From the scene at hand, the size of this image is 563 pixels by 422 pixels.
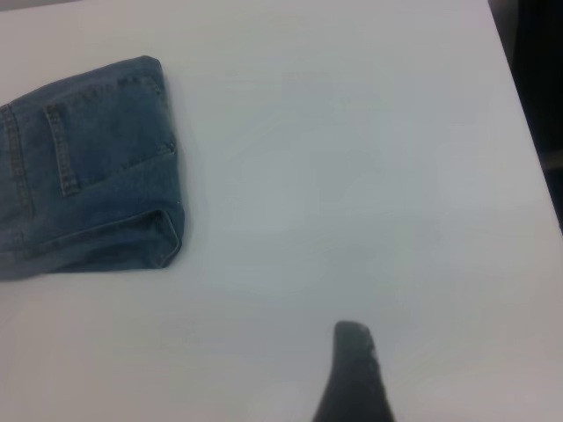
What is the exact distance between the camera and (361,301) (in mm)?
435

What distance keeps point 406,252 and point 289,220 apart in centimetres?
10.7

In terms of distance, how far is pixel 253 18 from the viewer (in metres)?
0.645

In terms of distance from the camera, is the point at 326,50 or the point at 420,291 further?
the point at 326,50

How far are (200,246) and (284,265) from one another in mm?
81

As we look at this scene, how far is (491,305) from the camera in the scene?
418mm

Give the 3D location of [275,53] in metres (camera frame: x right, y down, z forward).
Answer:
(-0.001, -0.184, 0.606)

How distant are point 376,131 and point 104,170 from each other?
26.7cm

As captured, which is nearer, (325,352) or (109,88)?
(325,352)

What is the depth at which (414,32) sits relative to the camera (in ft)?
1.942

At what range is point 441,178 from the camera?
0.486 metres

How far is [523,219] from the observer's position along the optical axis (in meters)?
0.453

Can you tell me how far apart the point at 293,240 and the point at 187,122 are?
188mm

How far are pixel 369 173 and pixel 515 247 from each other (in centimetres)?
14.0

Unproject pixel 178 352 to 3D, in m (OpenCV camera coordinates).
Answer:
(-0.080, 0.111, 0.435)

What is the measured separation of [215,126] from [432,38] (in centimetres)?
25.3

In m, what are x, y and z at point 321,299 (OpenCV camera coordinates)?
(0.037, 0.069, 0.441)

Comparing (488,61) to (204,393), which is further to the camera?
(488,61)

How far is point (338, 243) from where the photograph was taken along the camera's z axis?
1.529 feet

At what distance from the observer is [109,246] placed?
482 millimetres

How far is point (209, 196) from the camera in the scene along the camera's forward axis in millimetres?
513
